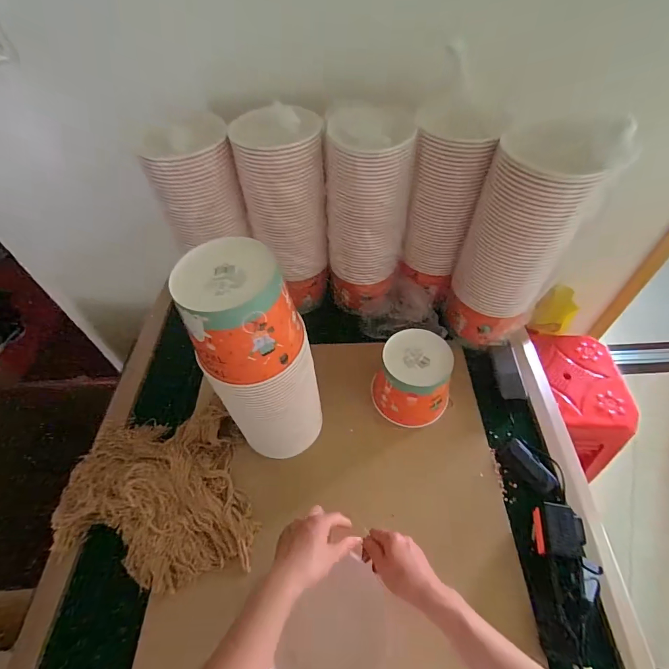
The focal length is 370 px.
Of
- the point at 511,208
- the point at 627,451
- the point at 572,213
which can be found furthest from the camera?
the point at 627,451

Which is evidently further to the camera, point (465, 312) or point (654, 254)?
point (654, 254)

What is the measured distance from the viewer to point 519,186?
0.591m

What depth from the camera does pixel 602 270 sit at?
47.05 inches

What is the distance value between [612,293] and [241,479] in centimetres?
128.0

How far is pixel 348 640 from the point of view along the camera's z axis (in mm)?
705

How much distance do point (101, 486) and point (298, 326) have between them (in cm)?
44.8

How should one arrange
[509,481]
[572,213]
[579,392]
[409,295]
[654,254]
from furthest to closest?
[654,254] > [579,392] > [409,295] > [509,481] > [572,213]

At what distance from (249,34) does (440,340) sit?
0.730 metres

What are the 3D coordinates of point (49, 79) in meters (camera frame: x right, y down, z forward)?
(-0.602, -0.538, 0.782)

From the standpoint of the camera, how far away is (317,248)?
789 millimetres

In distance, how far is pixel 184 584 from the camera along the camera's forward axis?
586mm

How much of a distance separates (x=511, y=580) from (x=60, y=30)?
1308mm

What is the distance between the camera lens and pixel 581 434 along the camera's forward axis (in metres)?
0.944

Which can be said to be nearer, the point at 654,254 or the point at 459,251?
the point at 459,251

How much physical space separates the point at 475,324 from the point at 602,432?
1.558ft

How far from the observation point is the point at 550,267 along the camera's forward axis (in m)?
0.688

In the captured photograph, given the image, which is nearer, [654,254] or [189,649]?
[189,649]

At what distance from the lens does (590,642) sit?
508 mm

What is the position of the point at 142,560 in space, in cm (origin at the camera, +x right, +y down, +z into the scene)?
(-30.7, 36.2, 59.4)

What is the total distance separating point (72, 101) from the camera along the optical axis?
834 millimetres

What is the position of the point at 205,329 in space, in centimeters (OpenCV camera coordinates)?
(-14.8, -0.6, 42.6)

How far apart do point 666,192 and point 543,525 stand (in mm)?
985
